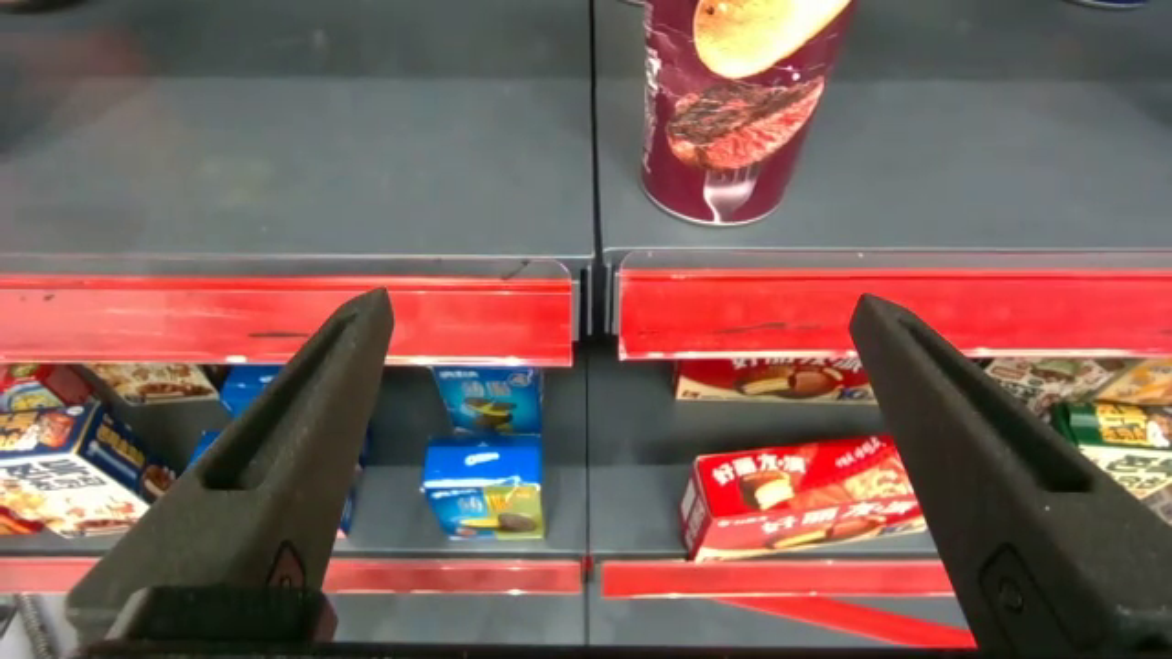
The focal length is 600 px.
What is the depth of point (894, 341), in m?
0.106
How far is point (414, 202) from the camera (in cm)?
26.6
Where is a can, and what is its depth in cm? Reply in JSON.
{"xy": [742, 54], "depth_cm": 19.4}
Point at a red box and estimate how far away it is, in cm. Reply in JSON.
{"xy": [775, 500], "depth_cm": 47.4}
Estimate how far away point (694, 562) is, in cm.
54.5
